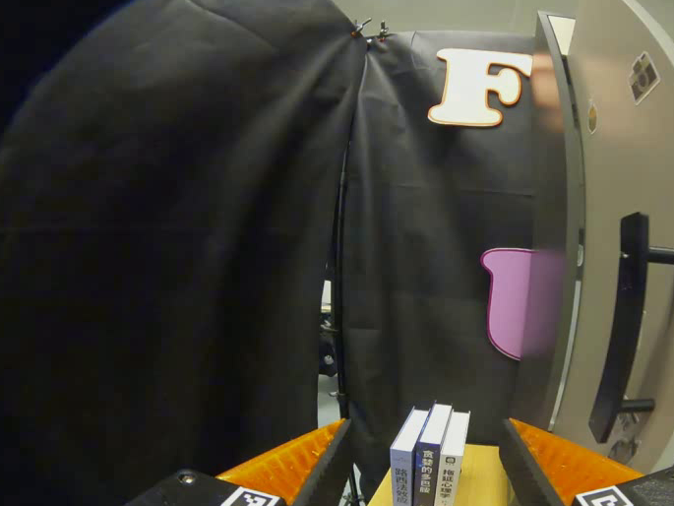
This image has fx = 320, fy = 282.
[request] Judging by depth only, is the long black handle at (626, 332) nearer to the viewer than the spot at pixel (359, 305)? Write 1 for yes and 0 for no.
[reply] 1
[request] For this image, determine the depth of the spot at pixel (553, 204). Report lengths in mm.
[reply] 359 millimeters
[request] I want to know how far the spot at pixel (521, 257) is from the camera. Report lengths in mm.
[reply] 610 millimeters
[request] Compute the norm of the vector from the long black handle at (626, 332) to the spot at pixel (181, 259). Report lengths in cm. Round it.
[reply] 51 centimeters
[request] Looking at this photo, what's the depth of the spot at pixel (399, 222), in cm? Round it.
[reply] 72 centimeters
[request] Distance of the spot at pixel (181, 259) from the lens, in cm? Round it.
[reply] 44 centimeters
